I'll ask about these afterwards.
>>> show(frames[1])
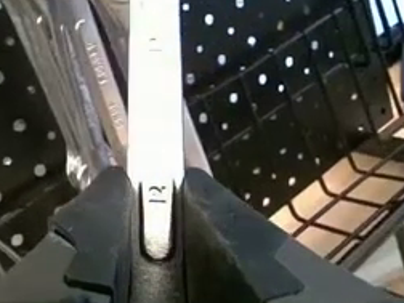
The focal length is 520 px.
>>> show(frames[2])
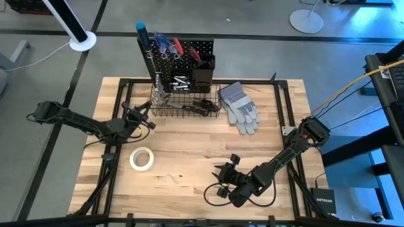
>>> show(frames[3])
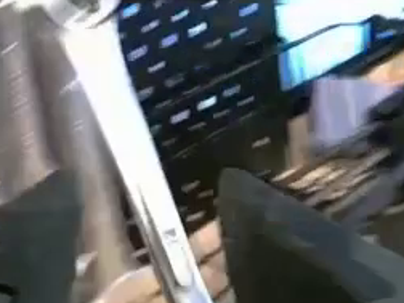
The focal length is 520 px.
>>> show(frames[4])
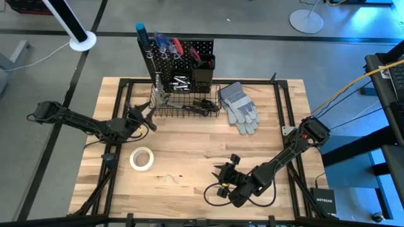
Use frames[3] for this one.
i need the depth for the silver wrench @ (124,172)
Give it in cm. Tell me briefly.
About 15.4 cm from the camera.

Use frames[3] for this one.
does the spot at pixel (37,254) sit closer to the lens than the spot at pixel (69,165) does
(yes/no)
Yes.

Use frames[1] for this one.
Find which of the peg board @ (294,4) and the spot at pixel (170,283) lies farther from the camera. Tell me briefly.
The peg board @ (294,4).

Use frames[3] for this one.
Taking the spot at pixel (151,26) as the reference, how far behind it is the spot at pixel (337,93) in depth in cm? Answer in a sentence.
I'd say 26.9 cm.

